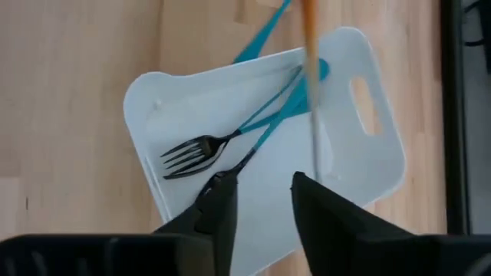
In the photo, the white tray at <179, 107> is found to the left of the gripper.
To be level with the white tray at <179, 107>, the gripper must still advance 121 millimetres.
